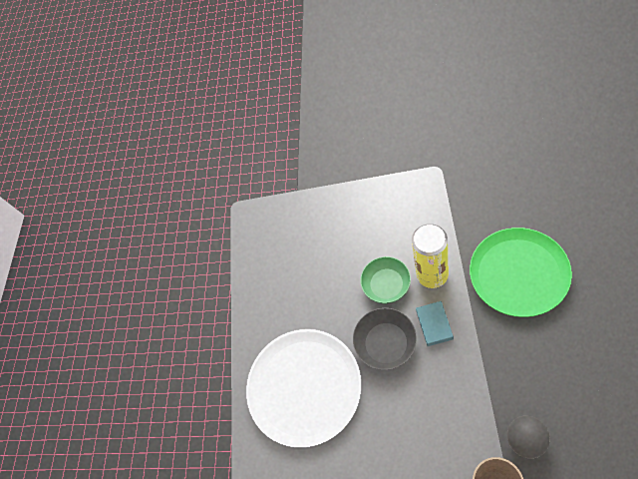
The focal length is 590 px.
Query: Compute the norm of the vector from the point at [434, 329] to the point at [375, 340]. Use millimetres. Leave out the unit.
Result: 95
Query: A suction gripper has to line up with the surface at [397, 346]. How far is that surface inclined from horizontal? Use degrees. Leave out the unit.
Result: 0
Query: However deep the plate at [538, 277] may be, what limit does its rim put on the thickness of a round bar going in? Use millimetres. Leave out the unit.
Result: 152
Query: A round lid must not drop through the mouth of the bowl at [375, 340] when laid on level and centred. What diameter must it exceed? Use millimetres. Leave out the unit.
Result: 98
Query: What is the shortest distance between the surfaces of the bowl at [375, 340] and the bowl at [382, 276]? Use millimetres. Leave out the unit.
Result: 14
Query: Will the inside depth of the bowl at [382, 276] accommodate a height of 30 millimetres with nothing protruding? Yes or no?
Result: no
